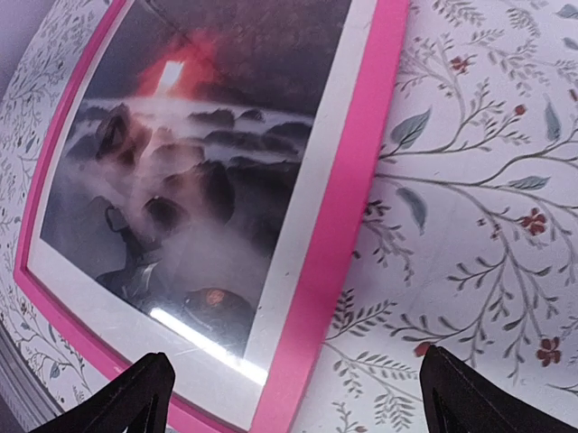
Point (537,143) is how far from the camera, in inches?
Approximately 5.4 inches.
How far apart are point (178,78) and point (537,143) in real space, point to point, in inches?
Approximately 9.9 inches.
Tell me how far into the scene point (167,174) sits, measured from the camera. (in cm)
Approximately 19.8 centimeters.
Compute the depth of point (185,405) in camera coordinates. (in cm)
Approximately 17.1 centimeters.
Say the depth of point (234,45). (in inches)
Approximately 7.9 inches.
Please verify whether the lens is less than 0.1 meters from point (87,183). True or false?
False.
